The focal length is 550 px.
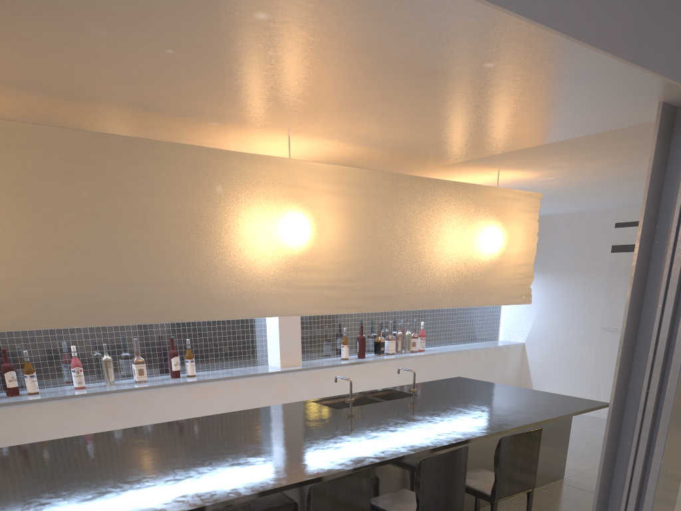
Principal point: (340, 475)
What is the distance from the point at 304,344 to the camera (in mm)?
3024

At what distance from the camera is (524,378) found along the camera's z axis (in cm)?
390

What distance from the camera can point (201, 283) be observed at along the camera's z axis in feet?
4.75

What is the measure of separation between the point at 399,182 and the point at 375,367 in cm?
140

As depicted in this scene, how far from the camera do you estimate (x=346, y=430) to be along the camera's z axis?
6.06ft

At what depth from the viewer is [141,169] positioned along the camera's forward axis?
50.8 inches

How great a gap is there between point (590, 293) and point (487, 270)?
1684 millimetres

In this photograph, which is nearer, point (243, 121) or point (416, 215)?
point (243, 121)

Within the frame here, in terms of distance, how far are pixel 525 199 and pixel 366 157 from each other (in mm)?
697

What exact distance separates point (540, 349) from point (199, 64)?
10.5 ft

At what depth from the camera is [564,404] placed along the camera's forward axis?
2213mm

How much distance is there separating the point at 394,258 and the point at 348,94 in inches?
25.8

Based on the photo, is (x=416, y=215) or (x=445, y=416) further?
(x=445, y=416)

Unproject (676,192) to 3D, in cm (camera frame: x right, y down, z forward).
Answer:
(80, -68, 131)

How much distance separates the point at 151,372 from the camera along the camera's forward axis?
257 cm

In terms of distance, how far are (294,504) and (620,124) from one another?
1326mm

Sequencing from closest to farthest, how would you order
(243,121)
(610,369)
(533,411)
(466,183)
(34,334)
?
(243,121) → (466,183) → (533,411) → (34,334) → (610,369)

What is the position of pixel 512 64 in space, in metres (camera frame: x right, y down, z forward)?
(0.32, -0.76, 1.02)

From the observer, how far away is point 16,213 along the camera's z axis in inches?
46.1

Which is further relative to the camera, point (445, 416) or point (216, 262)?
point (445, 416)

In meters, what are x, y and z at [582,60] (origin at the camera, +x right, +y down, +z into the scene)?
(0.44, -0.76, 1.00)

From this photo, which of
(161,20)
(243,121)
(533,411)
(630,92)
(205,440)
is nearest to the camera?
(161,20)

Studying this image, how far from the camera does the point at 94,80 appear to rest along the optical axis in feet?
3.55
